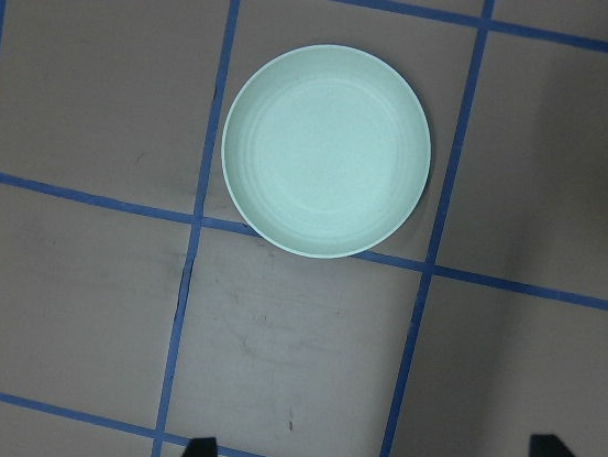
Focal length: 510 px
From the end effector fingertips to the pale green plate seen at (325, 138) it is 0.390 metres.
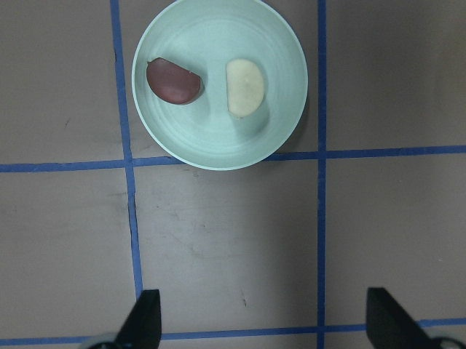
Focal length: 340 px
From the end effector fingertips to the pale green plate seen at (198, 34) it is 0.327 metres.
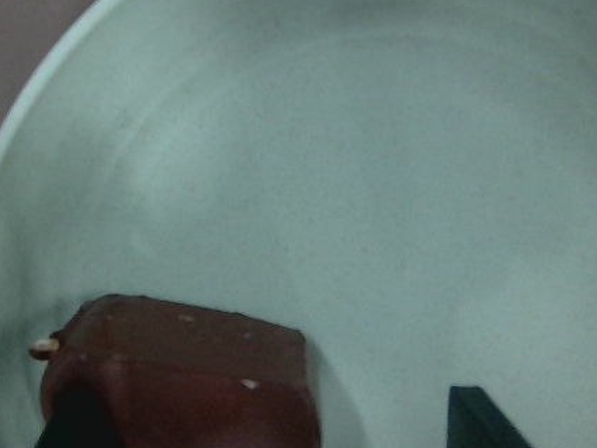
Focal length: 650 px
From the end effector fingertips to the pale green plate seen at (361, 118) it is 0.075 metres.
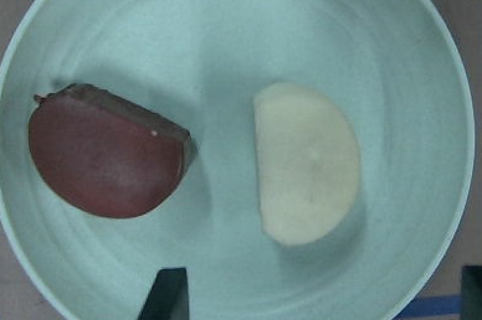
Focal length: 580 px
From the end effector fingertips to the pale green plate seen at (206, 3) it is 0.135 metres.
